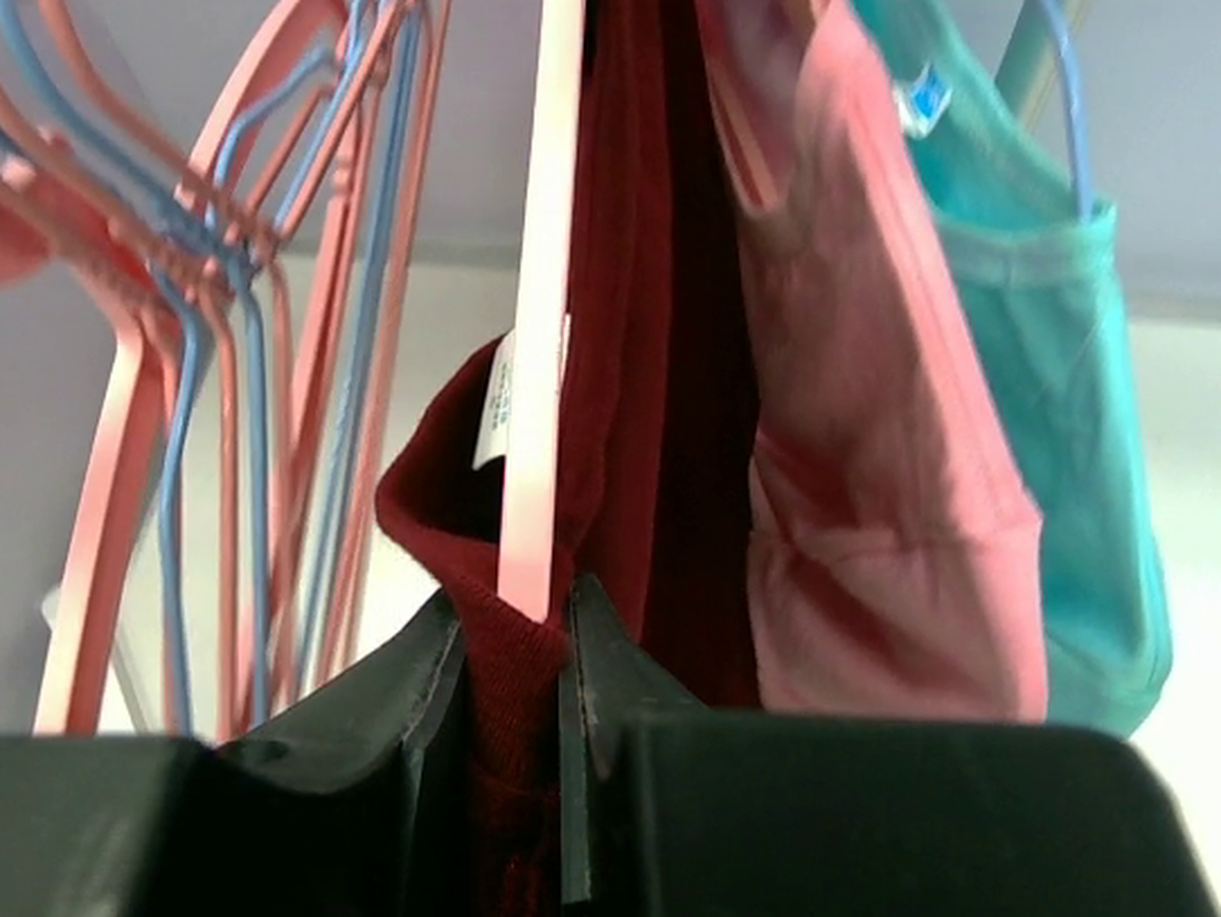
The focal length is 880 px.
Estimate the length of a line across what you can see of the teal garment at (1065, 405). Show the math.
Real size ≈ 22.0 cm
Endpoints: (968, 49), (1148, 709)
Size in the image = √((1148 - 968)² + (709 - 49)²) = 684 px
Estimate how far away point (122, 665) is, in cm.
56.0
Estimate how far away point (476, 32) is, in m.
0.516
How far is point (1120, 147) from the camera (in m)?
0.514
